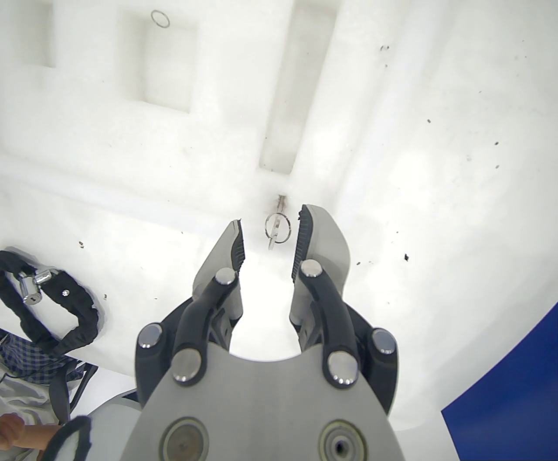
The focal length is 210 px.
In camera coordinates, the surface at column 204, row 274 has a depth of 93 millimetres.
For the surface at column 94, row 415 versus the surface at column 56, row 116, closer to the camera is the surface at column 56, row 116.
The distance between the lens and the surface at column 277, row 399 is 51 millimetres.
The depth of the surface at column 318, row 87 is 117 millimetres.
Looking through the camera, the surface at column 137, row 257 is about 233 millimetres away.
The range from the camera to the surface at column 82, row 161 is 153 millimetres.
